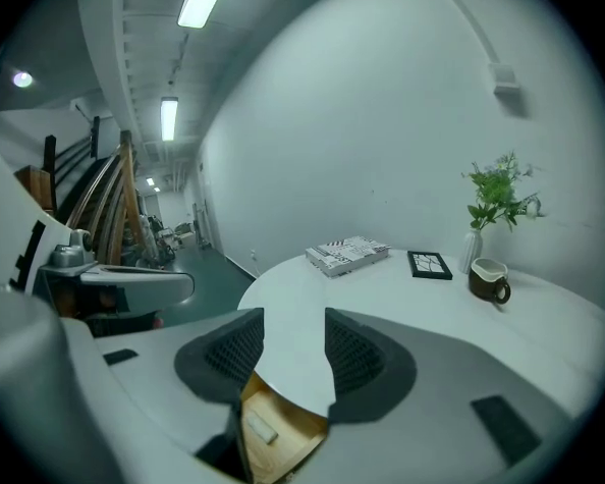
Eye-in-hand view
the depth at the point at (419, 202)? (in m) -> Approximately 0.460 m.
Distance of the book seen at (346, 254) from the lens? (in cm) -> 47.9 cm.
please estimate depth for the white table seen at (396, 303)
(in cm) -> The camera is 29.8 cm from the white table seen at (396, 303).
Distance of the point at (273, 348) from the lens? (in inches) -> It's 9.1 in away.
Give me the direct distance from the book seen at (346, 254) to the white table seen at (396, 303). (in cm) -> roughly 21.4 cm
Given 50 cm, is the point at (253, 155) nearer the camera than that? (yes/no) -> no
